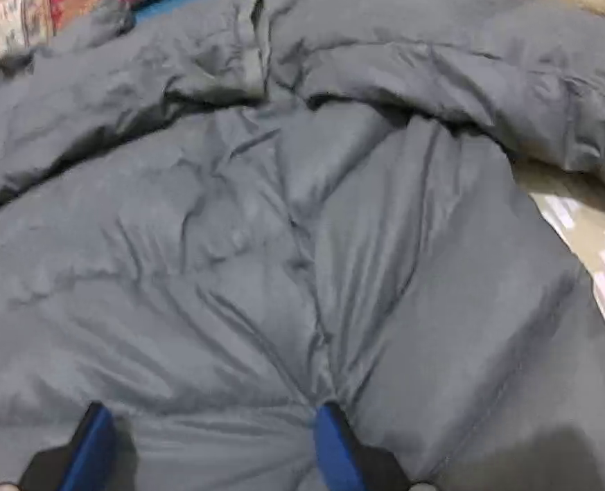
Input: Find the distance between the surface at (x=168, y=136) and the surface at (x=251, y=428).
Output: 5.8 in.
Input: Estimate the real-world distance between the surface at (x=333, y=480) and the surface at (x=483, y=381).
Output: 1.7 in.
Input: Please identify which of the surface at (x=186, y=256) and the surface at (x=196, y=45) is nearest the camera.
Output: The surface at (x=186, y=256).
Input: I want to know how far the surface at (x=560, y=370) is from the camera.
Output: 3.2 in.
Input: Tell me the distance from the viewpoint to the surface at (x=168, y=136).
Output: 7.8 in.
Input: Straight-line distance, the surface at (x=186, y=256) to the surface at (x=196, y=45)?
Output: 6.6 in.
